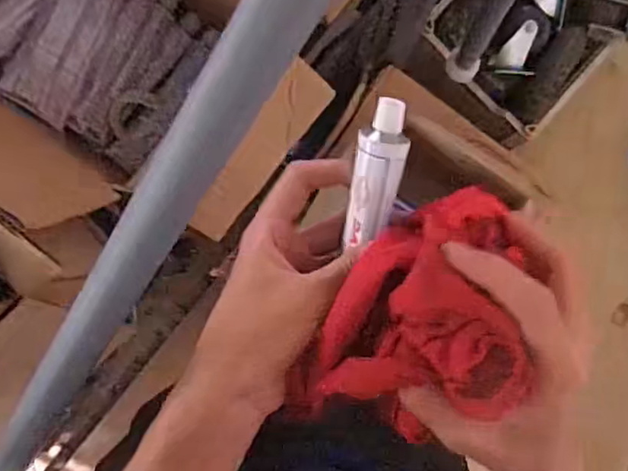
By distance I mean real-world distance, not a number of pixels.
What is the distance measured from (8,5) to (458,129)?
69.6 centimetres

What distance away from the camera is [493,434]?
0.266 metres

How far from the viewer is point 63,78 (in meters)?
0.537

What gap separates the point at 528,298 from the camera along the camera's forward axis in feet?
0.790

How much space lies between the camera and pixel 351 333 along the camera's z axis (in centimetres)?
28.0

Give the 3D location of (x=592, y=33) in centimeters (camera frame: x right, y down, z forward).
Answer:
(56.6, -40.1, 118.3)

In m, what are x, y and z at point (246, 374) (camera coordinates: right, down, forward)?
(-0.031, 0.068, 0.287)

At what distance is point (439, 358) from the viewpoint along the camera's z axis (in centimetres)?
25.3

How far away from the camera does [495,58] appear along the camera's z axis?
3.926 feet

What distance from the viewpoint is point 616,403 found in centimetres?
140.6

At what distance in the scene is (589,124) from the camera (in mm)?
1416

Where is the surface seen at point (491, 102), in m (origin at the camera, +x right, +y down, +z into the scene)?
(0.377, -0.271, 1.239)

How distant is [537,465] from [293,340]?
0.138 m

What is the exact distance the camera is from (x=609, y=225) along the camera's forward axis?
1381mm

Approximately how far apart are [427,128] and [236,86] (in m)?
0.801

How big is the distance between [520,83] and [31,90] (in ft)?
3.128

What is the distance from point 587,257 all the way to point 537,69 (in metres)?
0.513
